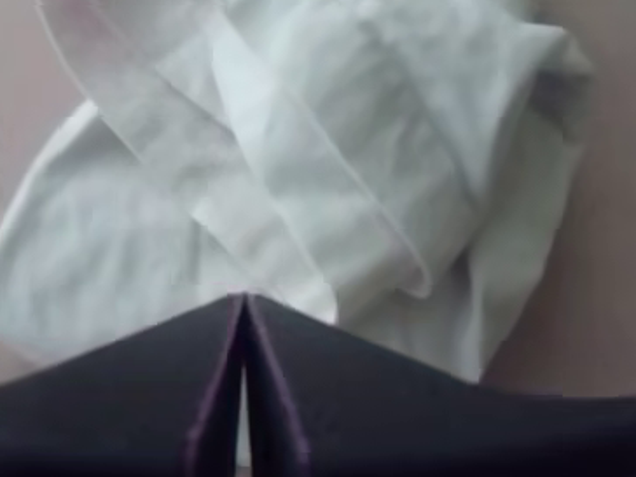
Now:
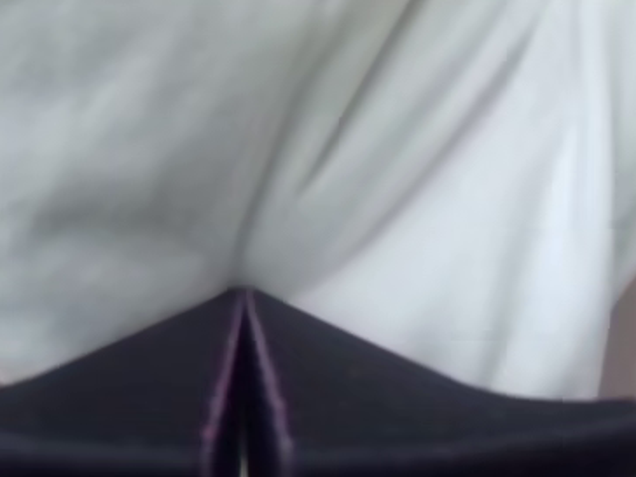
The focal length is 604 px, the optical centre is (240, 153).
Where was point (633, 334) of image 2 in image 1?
[523, 355]
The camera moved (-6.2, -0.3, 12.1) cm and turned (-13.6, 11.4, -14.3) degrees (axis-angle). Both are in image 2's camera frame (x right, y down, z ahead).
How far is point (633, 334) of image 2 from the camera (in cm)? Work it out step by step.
Same point in image 1: (523, 355)
Lens distortion: too large to triangulate
Depth by eye ≈ 14.7 cm
